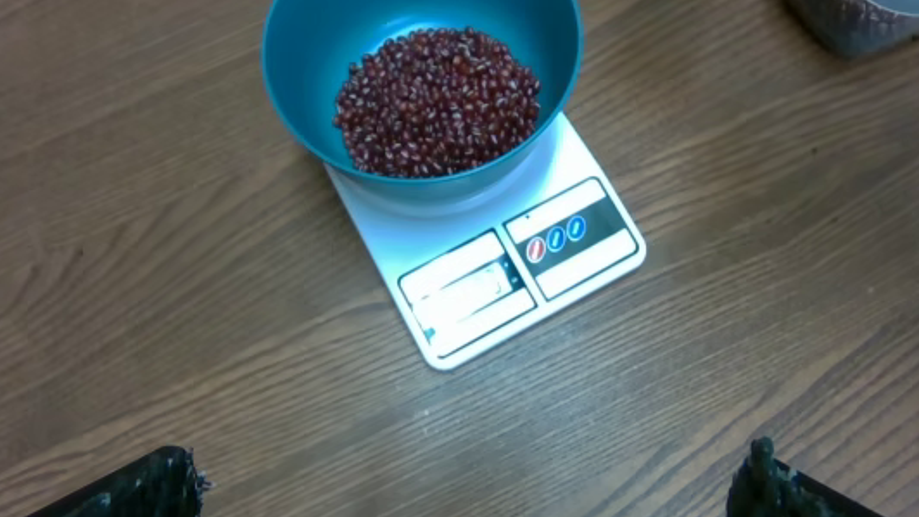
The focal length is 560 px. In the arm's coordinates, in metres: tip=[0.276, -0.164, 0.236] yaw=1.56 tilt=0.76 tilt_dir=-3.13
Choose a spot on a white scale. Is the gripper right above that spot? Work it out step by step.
White scale: at (491, 256)
Going straight down, the gripper lands at: (478, 466)
Error right in the picture ≈ 0.009 m
Error up in the picture ≈ 0.122 m
Picture right, in the arm's axes = (cos(yaw), sin(yaw)) = (cos(1.56), sin(1.56)) = (0.011, 1.000)
Picture up, in the arm's axes = (-sin(yaw), cos(yaw)) = (-1.000, 0.011)
Move = error right * picture right + error up * picture up = 0.009 * (0.011, 1.000) + 0.122 * (-1.000, 0.011) = (-0.122, 0.010) m
Goal = tip + move = (0.276, -0.164) + (-0.122, 0.010) = (0.154, -0.154) m
Length of the move = sqrt((-0.122)^2 + 0.010^2) = 0.122 m
Lined up (within 0.02 m)? 0.122 >= 0.02, so no
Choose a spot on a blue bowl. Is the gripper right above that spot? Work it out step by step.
Blue bowl: at (344, 9)
Going straight down, the gripper lands at: (478, 466)
Error right in the picture ≈ -0.080 m
Error up in the picture ≈ 0.262 m
Picture right, in the arm's axes = (cos(yaw), sin(yaw)) = (cos(1.56), sin(1.56)) = (0.011, 1.000)
Picture up, in the arm's axes = (-sin(yaw), cos(yaw)) = (-1.000, 0.011)
Move = error right * picture right + error up * picture up = -0.080 * (0.011, 1.000) + 0.262 * (-1.000, 0.011) = (-0.263, -0.077) m
Goal = tip + move = (0.276, -0.164) + (-0.263, -0.077) = (0.013, -0.241) m
Length of the move = sqrt((-0.263)^2 + (-0.077)^2) = 0.274 m
Lined up (within 0.02 m)? 0.274 >= 0.02, so no
